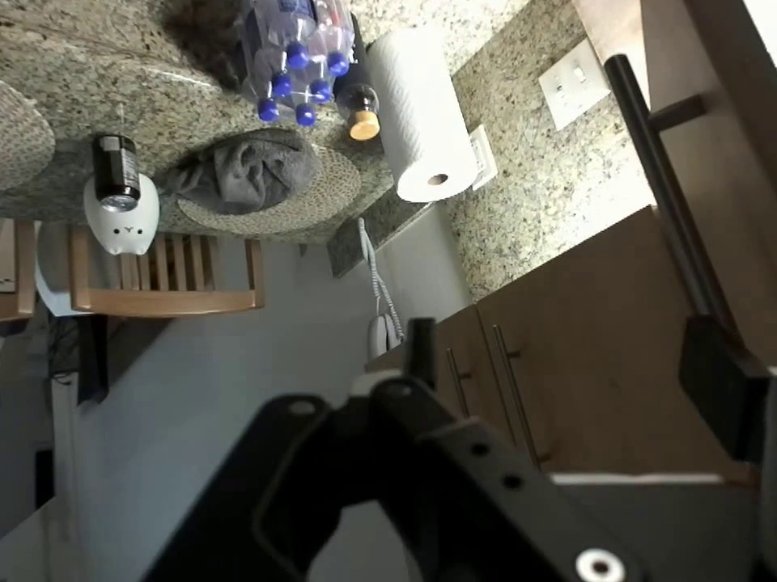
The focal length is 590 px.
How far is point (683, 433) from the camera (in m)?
0.576
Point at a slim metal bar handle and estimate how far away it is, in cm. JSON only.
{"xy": [451, 360], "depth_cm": 79.2}
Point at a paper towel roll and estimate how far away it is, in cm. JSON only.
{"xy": [430, 156], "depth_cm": 100.9}
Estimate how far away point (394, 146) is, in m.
1.046
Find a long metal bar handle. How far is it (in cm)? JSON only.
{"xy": [645, 124], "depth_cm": 26.4}
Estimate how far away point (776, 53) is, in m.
0.829
